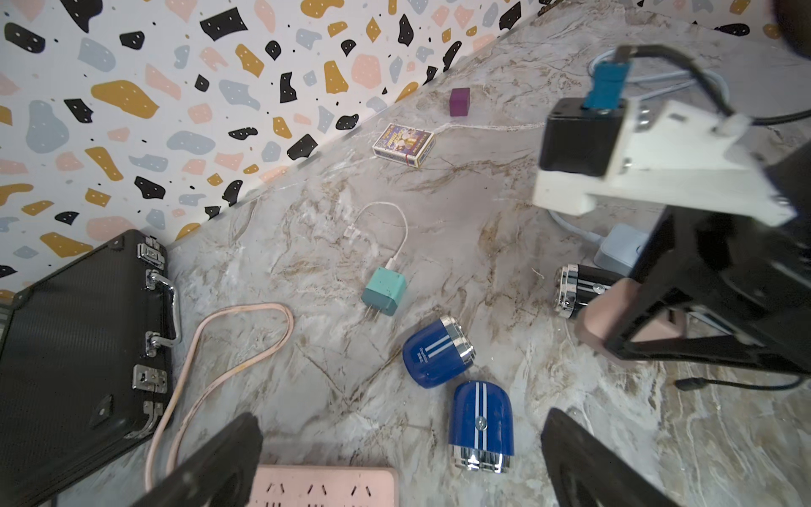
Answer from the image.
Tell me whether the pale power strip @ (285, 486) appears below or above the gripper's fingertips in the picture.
In the picture, the pale power strip @ (285, 486) is below the gripper's fingertips.
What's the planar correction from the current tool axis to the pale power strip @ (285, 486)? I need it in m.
The gripper should go 0.106 metres to the left and 0.204 metres down.
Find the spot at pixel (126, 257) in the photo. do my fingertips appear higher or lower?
In the photo, the fingertips appear lower than the spot at pixel (126, 257).
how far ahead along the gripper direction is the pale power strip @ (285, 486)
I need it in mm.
That'd be 85 millimetres.
